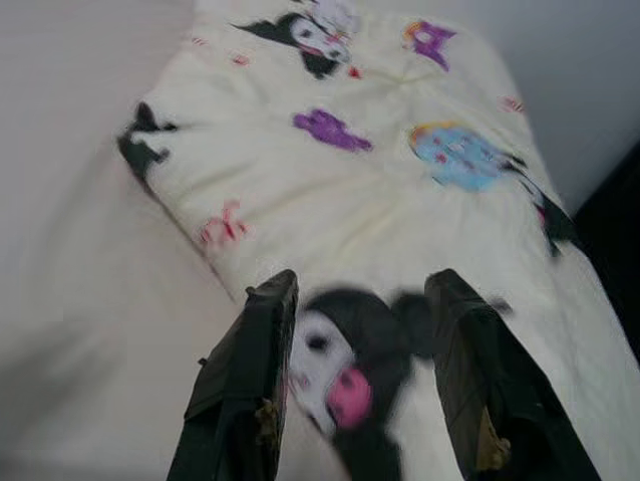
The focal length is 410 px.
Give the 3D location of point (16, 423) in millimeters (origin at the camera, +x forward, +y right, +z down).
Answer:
(322, -237, 143)

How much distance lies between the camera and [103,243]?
0.435m

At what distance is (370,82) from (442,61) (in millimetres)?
184

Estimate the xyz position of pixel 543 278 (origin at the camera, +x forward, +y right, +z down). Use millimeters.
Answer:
(339, 185, 32)

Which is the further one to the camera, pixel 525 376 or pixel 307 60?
pixel 307 60

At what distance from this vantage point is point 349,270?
0.344 m

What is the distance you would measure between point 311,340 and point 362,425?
74mm

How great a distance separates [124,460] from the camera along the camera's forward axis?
1.041 feet

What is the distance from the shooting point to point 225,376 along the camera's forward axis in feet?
0.227

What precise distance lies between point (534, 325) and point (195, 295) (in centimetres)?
30.4

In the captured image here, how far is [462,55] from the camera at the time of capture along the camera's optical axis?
0.770 meters

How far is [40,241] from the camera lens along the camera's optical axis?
42.5cm

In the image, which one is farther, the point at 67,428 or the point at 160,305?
the point at 160,305

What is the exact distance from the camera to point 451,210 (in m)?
0.388

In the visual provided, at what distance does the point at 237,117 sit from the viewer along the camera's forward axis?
52.3cm

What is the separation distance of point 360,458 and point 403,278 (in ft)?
0.449

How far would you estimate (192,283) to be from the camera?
419 mm

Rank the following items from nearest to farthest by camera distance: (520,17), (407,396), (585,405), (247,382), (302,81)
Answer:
(247,382), (407,396), (585,405), (302,81), (520,17)

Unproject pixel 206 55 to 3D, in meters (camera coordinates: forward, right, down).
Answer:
(0.617, -0.173, -0.280)

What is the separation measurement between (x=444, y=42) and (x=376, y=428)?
2.415 ft

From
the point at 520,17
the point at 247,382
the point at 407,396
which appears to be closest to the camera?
the point at 247,382

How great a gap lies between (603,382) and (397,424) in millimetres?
255

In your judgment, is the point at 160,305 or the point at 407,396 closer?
the point at 407,396
